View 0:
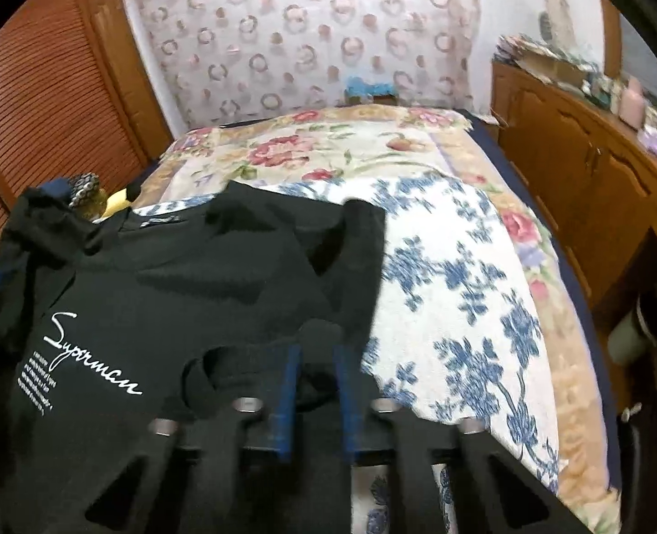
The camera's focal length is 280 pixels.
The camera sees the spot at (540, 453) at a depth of 107 millimeters.
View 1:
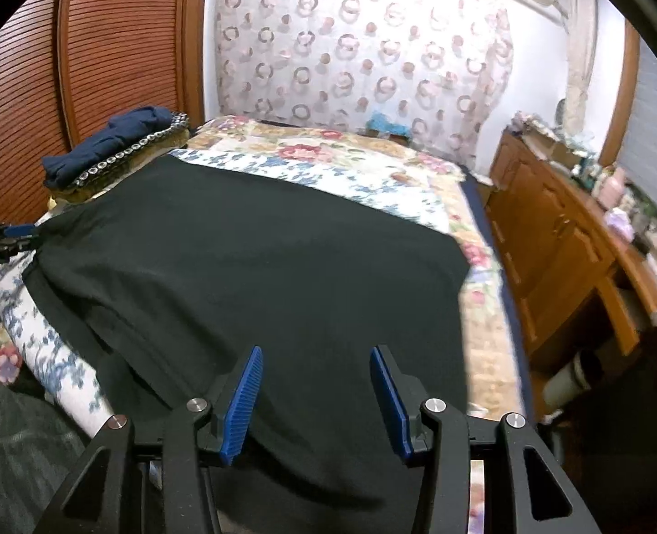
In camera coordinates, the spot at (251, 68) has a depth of 1797 millimeters.
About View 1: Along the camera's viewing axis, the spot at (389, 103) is 1826 millimeters out.
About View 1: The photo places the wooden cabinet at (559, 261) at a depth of 1039 millimeters.
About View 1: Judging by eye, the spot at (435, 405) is 75 millimeters from the camera.
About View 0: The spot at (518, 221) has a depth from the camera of 572 millimeters.
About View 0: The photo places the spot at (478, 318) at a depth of 176 millimeters.
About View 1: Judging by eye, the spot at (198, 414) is 69 millimeters from the camera.
